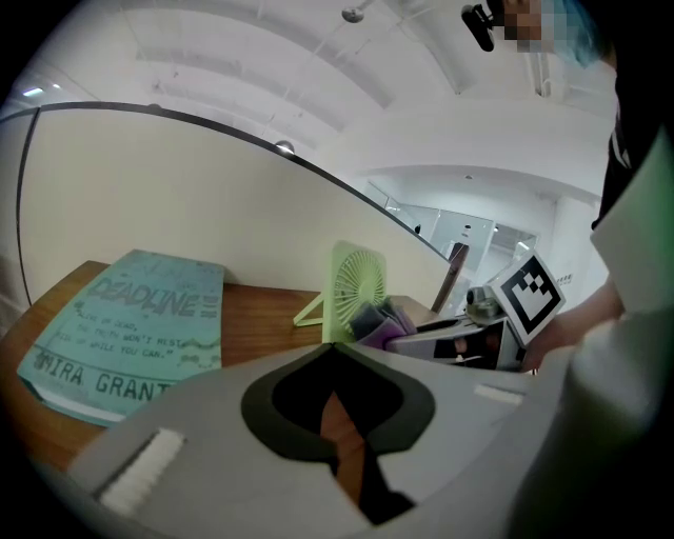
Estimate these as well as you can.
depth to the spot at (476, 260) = 2554 mm
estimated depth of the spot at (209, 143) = 167 mm
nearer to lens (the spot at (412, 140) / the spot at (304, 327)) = the spot at (304, 327)
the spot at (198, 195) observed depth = 189 mm
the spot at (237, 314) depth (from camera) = 202 mm
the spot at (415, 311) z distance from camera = 515 mm
